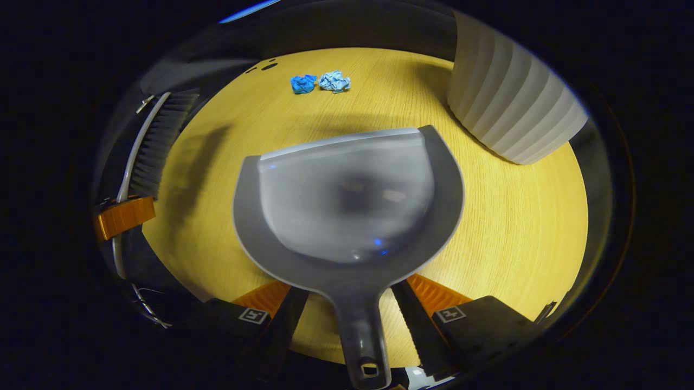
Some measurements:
Question: how far between the spot at (437,96) and the grey plastic dustpan at (349,200)
Answer: 26.5 centimetres

Question: What is the direct line distance between the spot at (415,216) and the spot at (271,153)?
Answer: 16.8 centimetres

Question: How far is the grey plastic dustpan at (349,200) from me, looking through this camera?
Answer: 16.4 centimetres

Question: How far from the spot at (369,160) is the spot at (467,301)?
Answer: 16.0 centimetres

